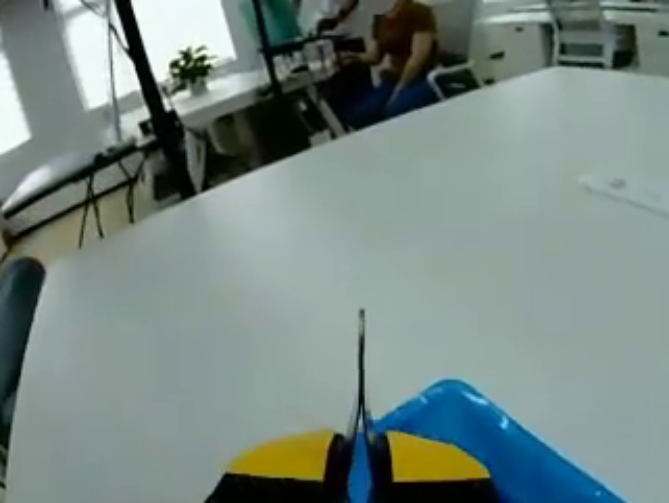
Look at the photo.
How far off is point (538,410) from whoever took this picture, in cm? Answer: I'd estimate 20.4 centimeters.
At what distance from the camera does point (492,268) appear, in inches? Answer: Close to 12.7 inches.
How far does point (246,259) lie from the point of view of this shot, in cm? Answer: Roughly 43.5 centimeters.
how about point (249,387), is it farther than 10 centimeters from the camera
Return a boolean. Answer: true
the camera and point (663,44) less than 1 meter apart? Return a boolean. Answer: false
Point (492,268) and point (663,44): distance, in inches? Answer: Close to 96.4 inches.
